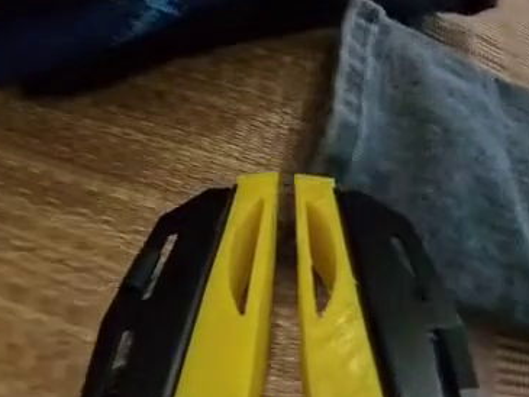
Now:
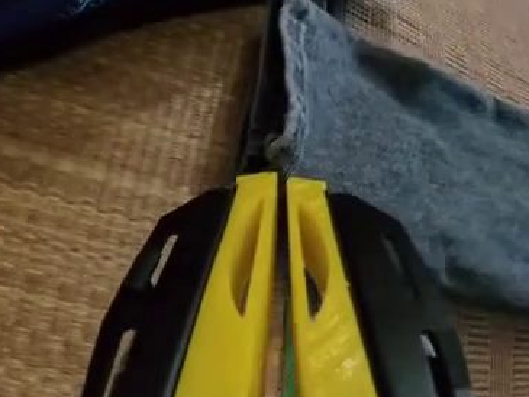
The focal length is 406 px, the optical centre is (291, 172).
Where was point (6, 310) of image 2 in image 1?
[45, 340]
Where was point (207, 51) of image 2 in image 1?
[274, 75]
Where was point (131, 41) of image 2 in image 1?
[193, 66]
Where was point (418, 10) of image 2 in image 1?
[497, 28]
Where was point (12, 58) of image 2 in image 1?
[70, 84]
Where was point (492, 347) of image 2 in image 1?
out of view
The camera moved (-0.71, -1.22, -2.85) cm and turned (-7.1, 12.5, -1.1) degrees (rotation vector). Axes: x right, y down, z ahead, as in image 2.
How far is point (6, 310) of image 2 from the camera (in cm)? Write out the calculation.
Same point in image 1: (45, 340)
Lens distortion: too large to triangulate
Estimated depth ≈ 17.0 cm
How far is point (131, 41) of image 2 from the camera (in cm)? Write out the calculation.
Same point in image 1: (193, 66)
Lens distortion: too large to triangulate
Estimated depth ≈ 25.5 cm
